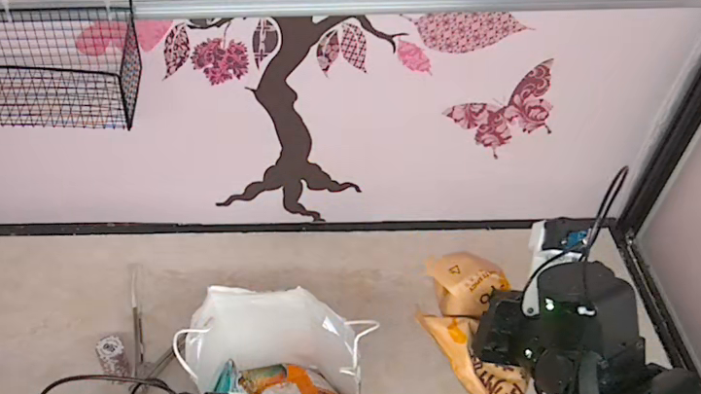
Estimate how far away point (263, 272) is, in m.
1.182
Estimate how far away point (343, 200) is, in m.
1.235
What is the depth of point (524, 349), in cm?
63.0
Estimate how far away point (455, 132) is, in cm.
114.8
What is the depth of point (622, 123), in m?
1.146
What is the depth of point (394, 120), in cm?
113.7
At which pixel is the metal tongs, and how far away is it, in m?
(136, 318), 1.094 m
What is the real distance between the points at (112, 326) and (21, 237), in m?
0.282
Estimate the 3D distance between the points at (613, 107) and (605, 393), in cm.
75.6
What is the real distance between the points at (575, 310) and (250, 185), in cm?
77.0
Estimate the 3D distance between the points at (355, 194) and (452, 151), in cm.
17.7
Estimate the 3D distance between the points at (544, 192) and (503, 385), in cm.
64.1
